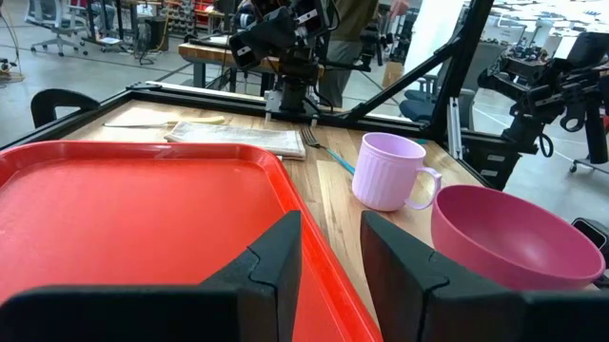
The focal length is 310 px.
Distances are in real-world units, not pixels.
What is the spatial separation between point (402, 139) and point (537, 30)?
5.419m

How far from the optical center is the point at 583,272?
0.278 metres

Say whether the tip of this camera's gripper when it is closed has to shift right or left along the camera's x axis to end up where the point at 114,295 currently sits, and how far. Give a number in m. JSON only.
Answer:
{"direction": "left", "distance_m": 0.032}

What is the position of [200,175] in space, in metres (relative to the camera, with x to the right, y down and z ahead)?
(-0.155, 0.002, 0.449)

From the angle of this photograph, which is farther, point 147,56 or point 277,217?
point 147,56

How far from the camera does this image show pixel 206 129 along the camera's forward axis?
1.919 feet

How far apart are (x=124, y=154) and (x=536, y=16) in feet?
18.729

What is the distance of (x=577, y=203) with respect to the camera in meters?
2.555

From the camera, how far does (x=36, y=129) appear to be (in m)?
0.472

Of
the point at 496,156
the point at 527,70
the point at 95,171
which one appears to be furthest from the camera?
the point at 496,156

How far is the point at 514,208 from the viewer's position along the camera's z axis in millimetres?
365

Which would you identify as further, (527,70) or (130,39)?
(130,39)

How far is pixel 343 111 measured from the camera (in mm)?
788

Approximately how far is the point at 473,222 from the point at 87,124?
2.092 ft

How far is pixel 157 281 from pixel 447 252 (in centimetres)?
27.3

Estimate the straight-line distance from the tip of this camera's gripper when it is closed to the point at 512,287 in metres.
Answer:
0.238

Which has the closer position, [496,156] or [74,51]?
[496,156]

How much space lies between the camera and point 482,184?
581 mm

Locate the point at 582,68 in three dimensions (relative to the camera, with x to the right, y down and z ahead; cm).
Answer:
(56.8, -21.6, 62.7)

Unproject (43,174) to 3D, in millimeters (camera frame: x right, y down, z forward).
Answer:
(-336, 1, 389)

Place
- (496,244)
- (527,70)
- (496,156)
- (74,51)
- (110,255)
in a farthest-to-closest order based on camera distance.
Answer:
(74,51) → (496,156) → (527,70) → (496,244) → (110,255)

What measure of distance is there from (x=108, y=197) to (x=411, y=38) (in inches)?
208.32

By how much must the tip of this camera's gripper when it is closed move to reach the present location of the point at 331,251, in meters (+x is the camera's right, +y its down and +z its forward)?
(0.016, 0.060, 0.207)

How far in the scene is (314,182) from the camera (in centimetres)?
48.3

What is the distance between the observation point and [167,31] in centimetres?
450.3

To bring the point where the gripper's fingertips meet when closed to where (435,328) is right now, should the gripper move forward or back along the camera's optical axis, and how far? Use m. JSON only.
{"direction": "back", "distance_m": 0.054}

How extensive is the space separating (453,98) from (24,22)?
4915 millimetres
